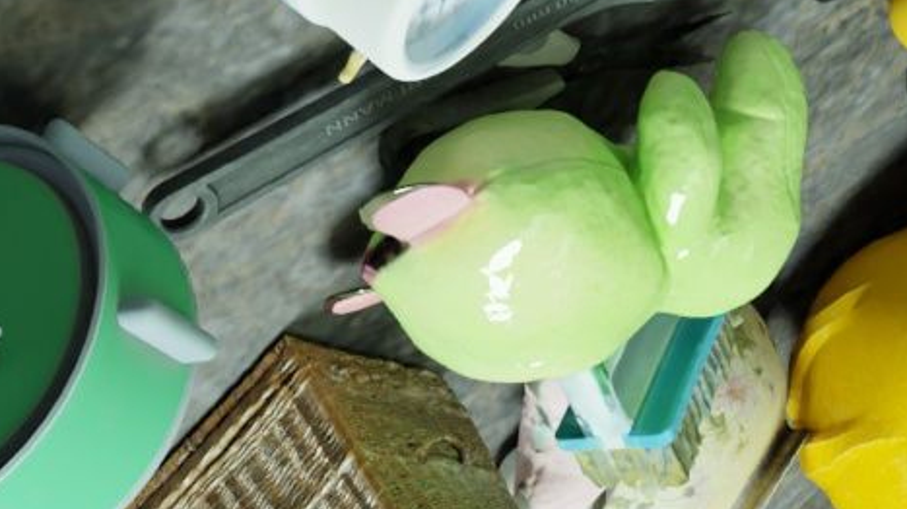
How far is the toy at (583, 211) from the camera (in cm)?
68.2
